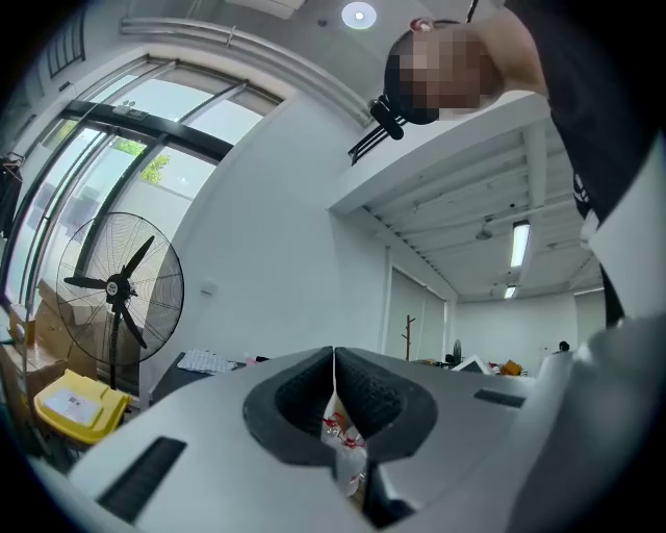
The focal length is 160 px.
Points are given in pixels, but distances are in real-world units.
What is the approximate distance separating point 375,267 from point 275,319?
4.265 ft

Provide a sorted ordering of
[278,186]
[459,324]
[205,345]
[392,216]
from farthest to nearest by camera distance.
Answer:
[459,324] > [392,216] > [278,186] > [205,345]

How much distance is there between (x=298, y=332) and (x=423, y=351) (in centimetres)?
278.3

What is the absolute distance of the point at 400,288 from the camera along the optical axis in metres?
2.34

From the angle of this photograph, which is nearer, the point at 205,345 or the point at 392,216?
the point at 205,345

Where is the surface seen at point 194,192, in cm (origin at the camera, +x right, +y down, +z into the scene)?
(-131.0, -71.2, 112.0)

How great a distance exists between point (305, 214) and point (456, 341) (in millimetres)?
3106

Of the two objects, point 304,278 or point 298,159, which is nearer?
point 304,278

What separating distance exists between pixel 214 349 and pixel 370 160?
6.341 ft

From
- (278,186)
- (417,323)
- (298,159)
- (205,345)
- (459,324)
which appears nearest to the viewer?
(205,345)

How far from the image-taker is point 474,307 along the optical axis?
3580 mm

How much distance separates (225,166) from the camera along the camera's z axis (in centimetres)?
105.4

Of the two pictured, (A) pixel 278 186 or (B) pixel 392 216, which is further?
(B) pixel 392 216

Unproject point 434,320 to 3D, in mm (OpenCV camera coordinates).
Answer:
(2321, 1211, 3083)

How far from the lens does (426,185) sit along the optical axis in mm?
1290

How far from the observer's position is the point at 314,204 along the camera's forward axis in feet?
5.01

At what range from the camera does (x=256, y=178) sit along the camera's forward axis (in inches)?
47.53

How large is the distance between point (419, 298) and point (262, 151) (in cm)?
328.7

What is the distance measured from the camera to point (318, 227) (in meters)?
1.51

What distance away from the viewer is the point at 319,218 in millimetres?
1534

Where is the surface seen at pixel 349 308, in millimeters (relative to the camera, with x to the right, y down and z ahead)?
(175, 427, 1556)

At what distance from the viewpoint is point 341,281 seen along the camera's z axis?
1556 mm

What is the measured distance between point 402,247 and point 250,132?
8.045 ft
